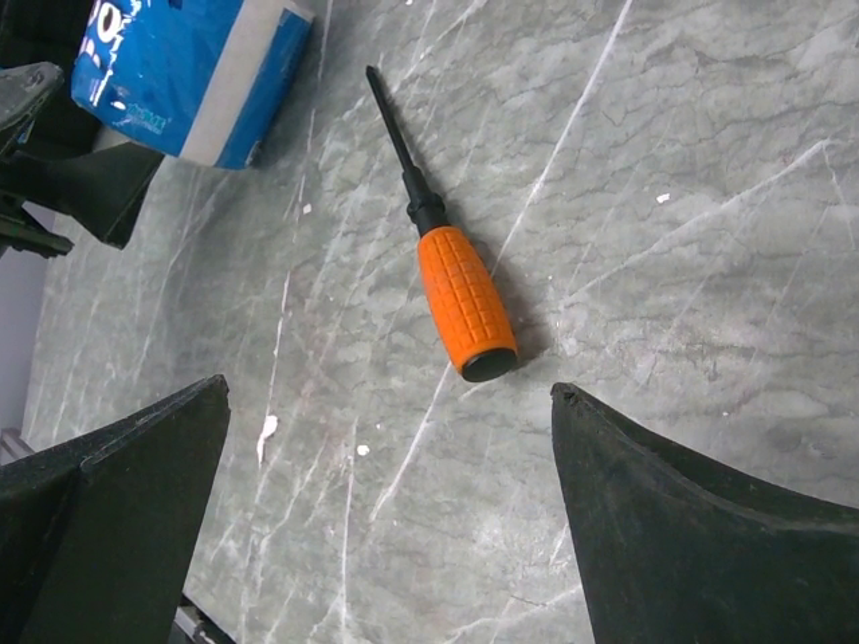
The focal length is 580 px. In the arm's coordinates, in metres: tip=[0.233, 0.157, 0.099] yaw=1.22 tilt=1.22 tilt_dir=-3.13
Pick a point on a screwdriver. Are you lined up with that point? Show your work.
Screwdriver: pixel (470, 315)
Where the gripper would land if lowered vertically: (564, 405)
Gap right in the picture ≈ -0.022 m
Gap up in the picture ≈ 0.033 m
Picture right, in the arm's axes = (cos(yaw), sin(yaw)) = (cos(1.22), sin(1.22)) = (0.344, 0.939)
Picture up, in the arm's axes = (-sin(yaw), cos(yaw)) = (-0.939, 0.344)
Move = gap right × picture right + gap up × picture up = -0.022 × (0.344, 0.939) + 0.033 × (-0.939, 0.344) = (-0.039, -0.009) m
New position = tip + move = (0.233, 0.157) + (-0.039, -0.009) = (0.194, 0.148) m
Distance to move = √((-0.039)² + (-0.009)²) = 0.040 m
Lined up (within 0.02 m)? 0.040 ≥ 0.02, so no
